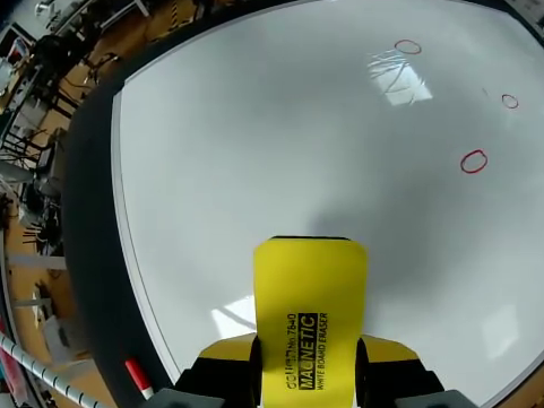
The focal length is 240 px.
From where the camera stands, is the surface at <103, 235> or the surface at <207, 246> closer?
That's the surface at <207, 246>.
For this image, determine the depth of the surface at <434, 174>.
Its depth is about 17.3 cm.
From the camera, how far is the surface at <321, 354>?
Roughly 8.6 cm from the viewpoint.
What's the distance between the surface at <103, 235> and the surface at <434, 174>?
Around 35.2 cm.
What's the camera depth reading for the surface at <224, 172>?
20.9 cm, roughly.
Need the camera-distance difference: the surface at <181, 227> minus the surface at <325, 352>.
Around 12.0 cm, I think.
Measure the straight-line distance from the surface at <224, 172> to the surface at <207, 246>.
About 6.6 cm apart.
